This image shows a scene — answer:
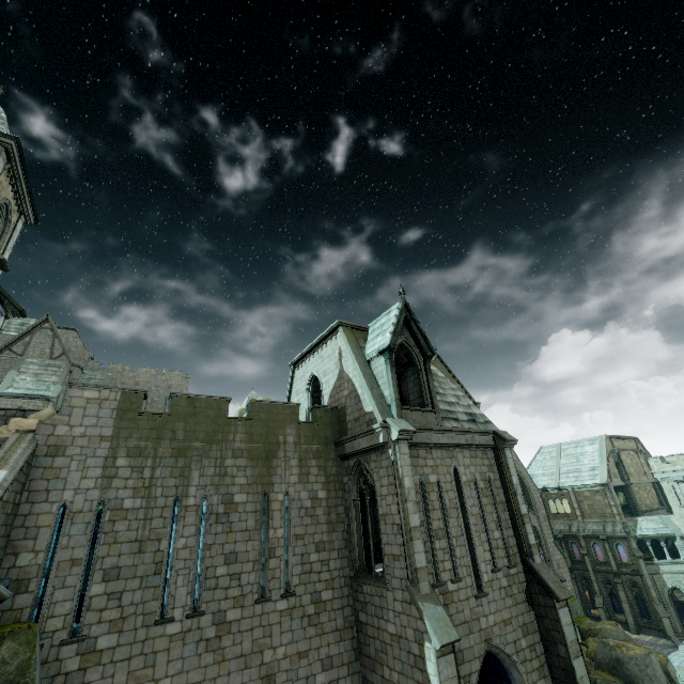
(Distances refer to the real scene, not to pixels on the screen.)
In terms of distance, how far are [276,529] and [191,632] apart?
3859mm

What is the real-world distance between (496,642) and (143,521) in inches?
527

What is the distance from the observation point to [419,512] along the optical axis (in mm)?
13188

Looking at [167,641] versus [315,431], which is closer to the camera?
[167,641]

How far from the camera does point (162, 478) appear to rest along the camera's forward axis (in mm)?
12219

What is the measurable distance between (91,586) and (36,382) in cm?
3576

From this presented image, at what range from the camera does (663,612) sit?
34.7m

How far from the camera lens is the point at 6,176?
16.1 metres

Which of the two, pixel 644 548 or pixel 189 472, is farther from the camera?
pixel 644 548

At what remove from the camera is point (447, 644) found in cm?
1023

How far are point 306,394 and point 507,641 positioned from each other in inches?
550

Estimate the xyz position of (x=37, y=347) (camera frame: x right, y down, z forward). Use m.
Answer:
(-34.65, 0.67, 38.97)

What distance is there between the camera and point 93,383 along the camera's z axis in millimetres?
40469

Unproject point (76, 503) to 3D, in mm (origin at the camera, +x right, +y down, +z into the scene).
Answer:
(-8348, 5089, 10750)

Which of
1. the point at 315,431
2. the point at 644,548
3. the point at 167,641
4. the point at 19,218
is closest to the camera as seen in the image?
the point at 167,641

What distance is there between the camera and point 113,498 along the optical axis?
37.0ft

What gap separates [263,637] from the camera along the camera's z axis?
11750 mm

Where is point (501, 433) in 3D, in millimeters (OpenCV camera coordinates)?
(7891, 4513, 16891)

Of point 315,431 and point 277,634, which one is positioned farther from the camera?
point 315,431

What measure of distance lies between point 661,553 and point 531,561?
138 ft

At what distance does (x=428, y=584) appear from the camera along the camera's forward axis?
11.6 m

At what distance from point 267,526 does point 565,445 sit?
51693 mm

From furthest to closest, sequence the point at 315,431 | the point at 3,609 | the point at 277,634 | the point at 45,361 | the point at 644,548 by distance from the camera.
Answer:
the point at 644,548 > the point at 45,361 > the point at 315,431 > the point at 277,634 > the point at 3,609
